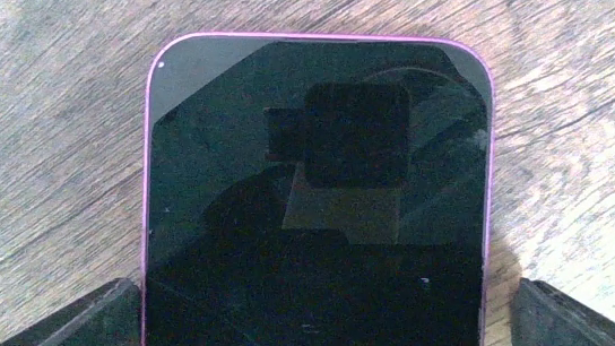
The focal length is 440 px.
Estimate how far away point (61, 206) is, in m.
0.10
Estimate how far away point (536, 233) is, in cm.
9.6
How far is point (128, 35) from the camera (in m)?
0.10
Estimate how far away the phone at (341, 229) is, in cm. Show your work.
Actual size ≈ 6.9 cm
Edges: (145, 225), (488, 232)
Apparent size = √((488 - 145)² + (232 - 225)²) = 343 px
Depth = focal length × actual size / apparent size = 440 × 6.9 / 343 = 8.9 cm
